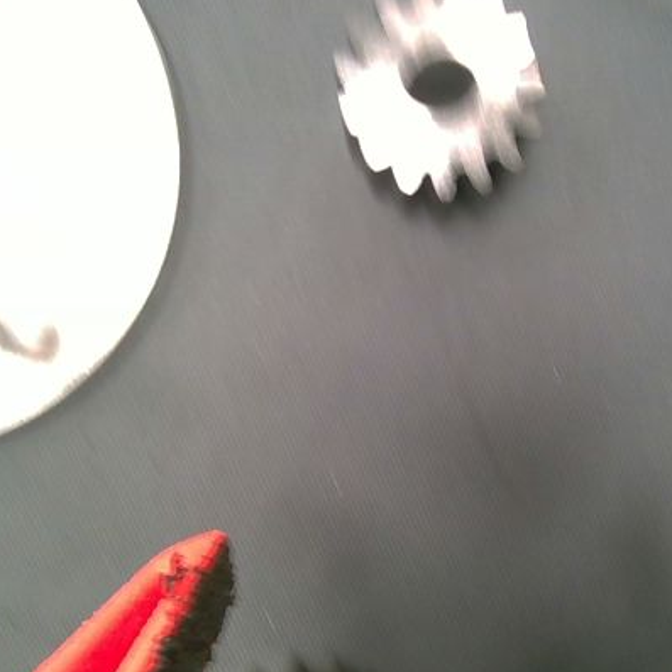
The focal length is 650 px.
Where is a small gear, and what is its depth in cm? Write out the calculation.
Location: (412, 137)
Edge pixels: (339, 93), (544, 93)
Span in pixels = 544 - 339 = 205 px
True span ≈ 4.8 cm
Depth = focal length · true span / span in pixels = 650 · 4.8 / 205 = 15.2 cm
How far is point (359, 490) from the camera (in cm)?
16.9
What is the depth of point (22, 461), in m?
0.16
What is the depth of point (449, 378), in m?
0.17
